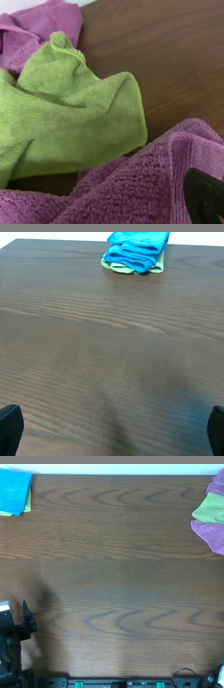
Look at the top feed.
the green cloth located at (54, 118) horizontal side vs hand: left
jaw tips to the green cloth located at (54, 118) forward along the gripper's pointing direction: 0.091 m
